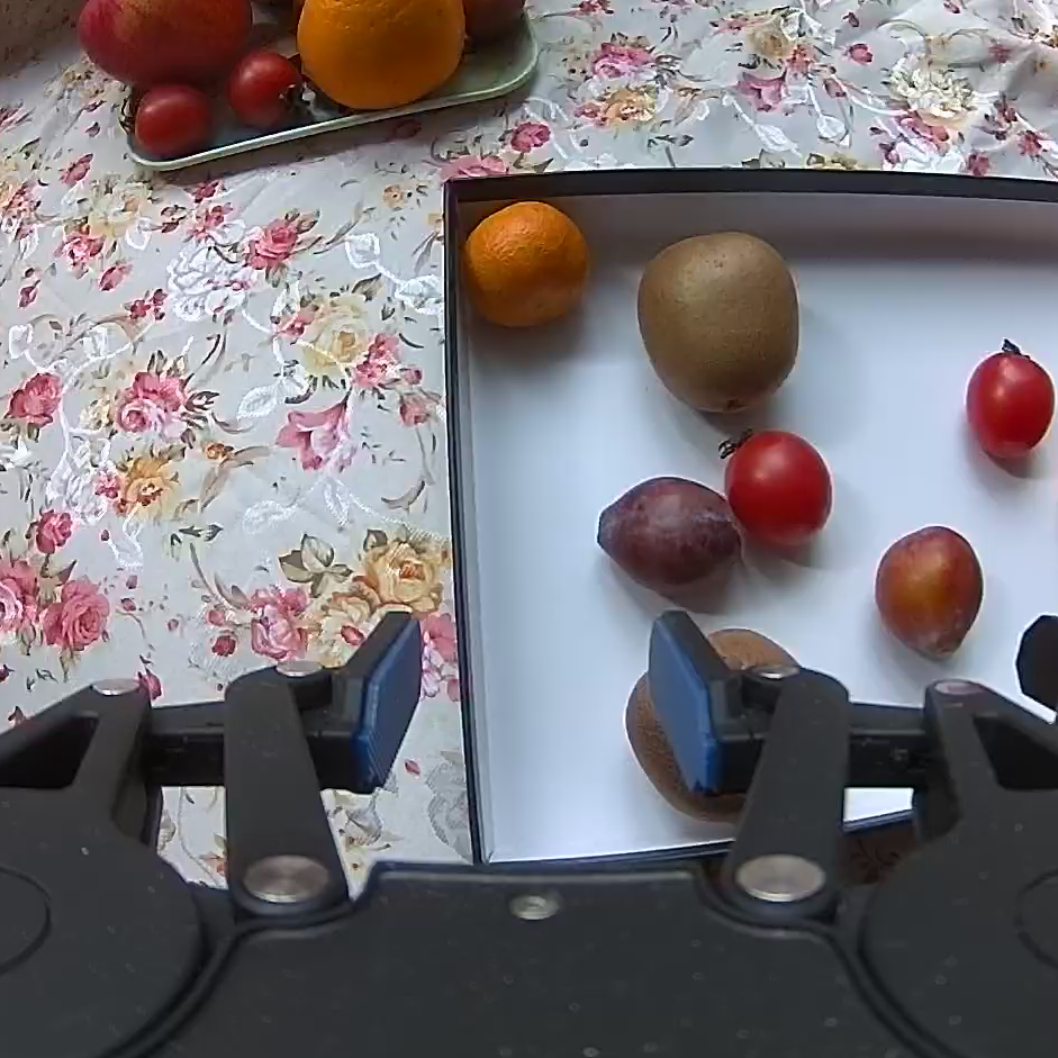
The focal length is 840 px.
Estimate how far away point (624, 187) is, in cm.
27.8
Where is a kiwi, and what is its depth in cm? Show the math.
Pixel: (720, 299)
Edge pixels: (707, 236), (732, 410)
Size in pixels = √((732 - 707)² + (410 - 236)²) = 176 px
Physical size ≈ 5.6 cm
Depth = focal length × physical size / size in pixels = 840 × 5.6 / 176 = 26.7 cm
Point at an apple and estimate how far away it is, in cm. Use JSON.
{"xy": [170, 15], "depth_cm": 28.9}
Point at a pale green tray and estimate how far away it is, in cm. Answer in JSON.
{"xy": [488, 71], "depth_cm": 34.5}
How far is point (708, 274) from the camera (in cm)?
25.3
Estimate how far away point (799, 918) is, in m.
0.056
